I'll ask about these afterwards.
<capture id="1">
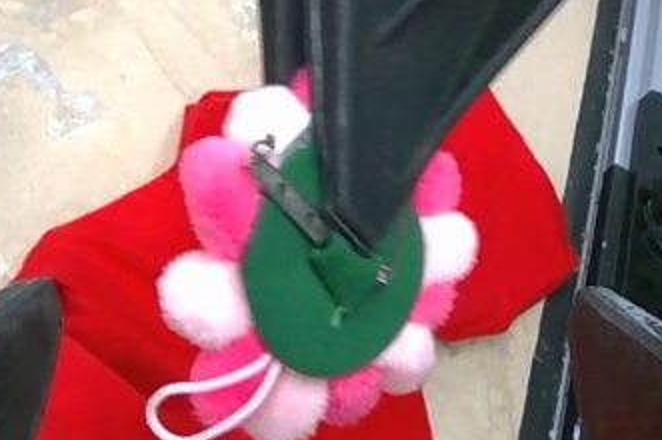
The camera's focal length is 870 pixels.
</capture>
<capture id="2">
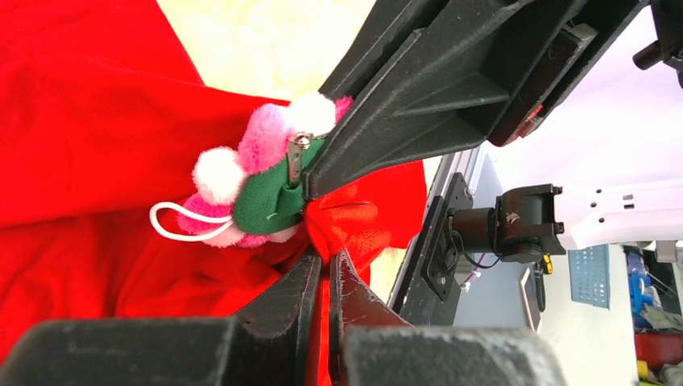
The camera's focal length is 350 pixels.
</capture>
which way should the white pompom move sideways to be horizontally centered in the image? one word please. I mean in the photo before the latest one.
Right.
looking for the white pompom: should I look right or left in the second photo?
Left.
